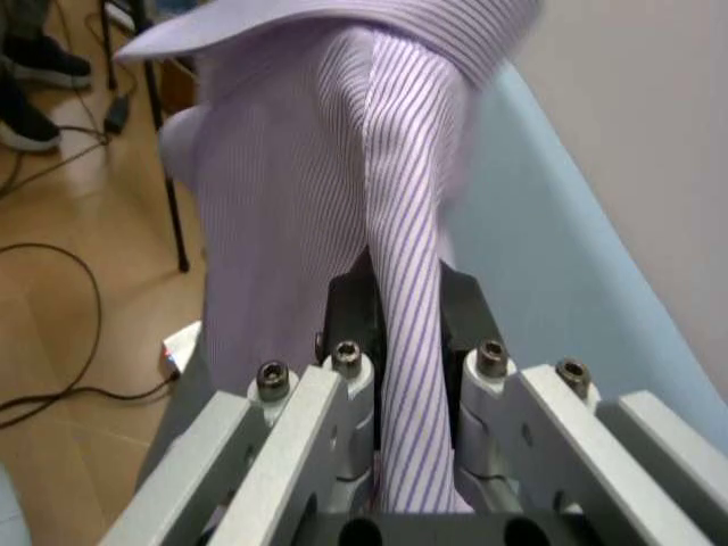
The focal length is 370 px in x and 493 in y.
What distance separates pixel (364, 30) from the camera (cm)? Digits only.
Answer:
13.0
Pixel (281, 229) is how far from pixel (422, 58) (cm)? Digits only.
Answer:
7.9
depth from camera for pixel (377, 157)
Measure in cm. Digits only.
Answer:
11.7
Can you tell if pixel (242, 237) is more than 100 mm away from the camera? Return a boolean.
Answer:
True
